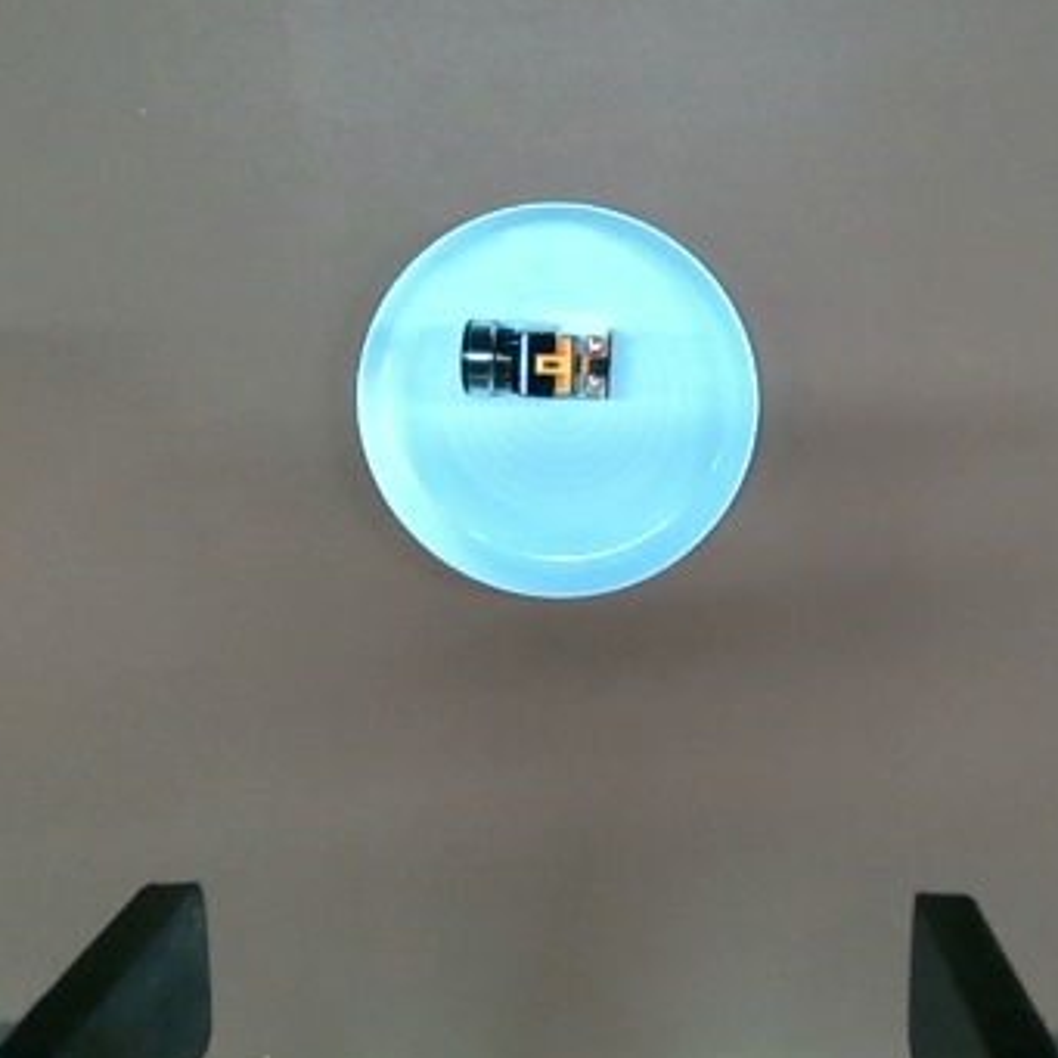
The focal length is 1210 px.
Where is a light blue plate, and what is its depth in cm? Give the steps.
Position in the image: (563, 497)
Opposite edges: (358, 400), (755, 400)
Span in pixels = 755 - 358 = 397 px
True span ≈ 18.5 cm
Distance = focal length · true span / span in pixels = 1210 · 18.5 / 397 = 56.4 cm
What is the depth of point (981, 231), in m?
0.562
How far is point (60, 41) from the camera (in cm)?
53.1
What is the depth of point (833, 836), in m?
0.631
